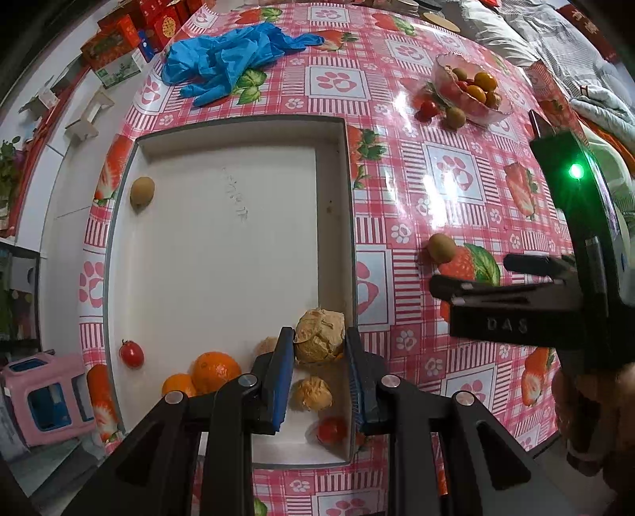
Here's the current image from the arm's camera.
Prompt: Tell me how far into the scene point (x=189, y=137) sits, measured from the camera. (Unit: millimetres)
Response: 187 mm

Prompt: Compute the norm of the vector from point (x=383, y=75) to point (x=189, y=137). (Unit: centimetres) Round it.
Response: 25 cm

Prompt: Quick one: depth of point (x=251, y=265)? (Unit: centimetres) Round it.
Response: 19 cm

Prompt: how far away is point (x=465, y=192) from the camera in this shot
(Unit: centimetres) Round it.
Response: 22 cm

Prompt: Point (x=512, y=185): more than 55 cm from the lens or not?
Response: No

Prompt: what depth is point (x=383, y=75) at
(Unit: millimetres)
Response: 241 mm

